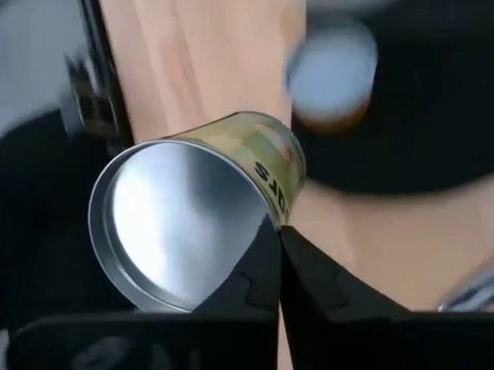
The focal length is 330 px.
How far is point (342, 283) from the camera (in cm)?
6.6
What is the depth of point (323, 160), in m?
0.262
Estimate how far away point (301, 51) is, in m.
0.245
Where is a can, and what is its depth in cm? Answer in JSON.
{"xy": [332, 61], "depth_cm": 23.8}
